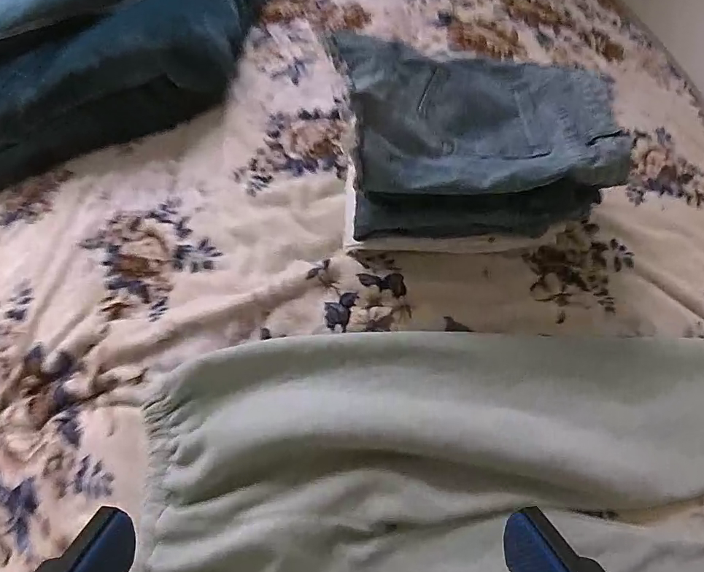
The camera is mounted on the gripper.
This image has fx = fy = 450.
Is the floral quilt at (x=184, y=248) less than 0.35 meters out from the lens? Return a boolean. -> false
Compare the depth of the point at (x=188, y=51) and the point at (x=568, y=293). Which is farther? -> The point at (x=188, y=51) is farther.
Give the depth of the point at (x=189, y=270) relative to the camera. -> About 0.546 meters.
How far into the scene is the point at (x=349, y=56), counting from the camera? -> 0.496 meters from the camera.
